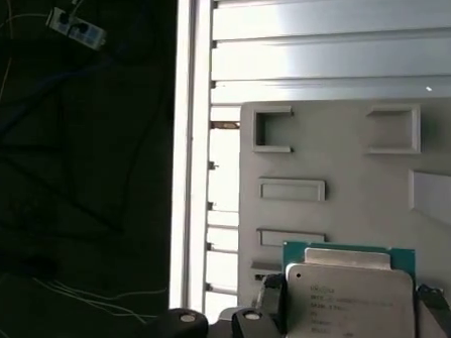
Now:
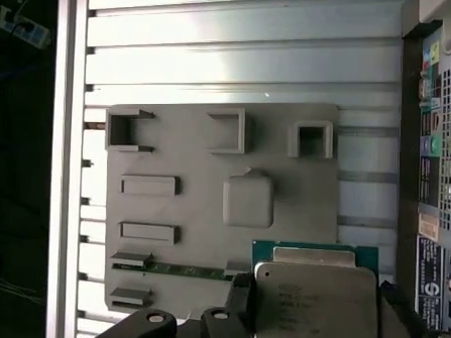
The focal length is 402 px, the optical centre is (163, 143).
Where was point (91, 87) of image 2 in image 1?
[214, 83]
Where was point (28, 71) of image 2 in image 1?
[83, 72]
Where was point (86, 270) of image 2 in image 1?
[211, 281]
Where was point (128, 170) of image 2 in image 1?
[266, 172]
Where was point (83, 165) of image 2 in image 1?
[209, 168]
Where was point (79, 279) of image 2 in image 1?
[205, 290]
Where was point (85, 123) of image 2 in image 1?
[211, 122]
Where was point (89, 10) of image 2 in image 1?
[213, 1]
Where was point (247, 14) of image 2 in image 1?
[397, 0]
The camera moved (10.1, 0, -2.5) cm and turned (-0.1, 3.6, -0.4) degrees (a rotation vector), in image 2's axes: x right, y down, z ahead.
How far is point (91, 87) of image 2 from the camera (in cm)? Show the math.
In image 1: (214, 83)
Lens distortion: small
Corrected for the turn = (214, 83) rotated by (0.1, -3.6, 0.4) degrees = (189, 83)
Shift in x = 189 - 91 = 98 px
Pixels from centre = 189 - 163 = 26 px
Depth = (focal length * move right - pixels from centre * move ahead) / shift = (402 * 10.1 - 26 * (-2.5)) / 98 = (4060.2 - (-65)) / 98 = 4125.2 / 98 = 42.1 cm
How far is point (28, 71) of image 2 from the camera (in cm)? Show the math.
In image 1: (83, 72)
Lens distortion: small
Corrected for the turn = (83, 72) rotated by (0.1, -3.6, 0.4) degrees = (57, 70)
Shift in x = 57 - 28 = 29 px
Pixels from centre = 57 - 163 = -106 px
Depth = (focal length * move right - pixels from centre * move ahead) / shift = (402 * 10.1 - (-106) * (-2.5)) / 29 = (4060.2 - 265) / 29 = 3795.2 / 29 = 130.9 cm
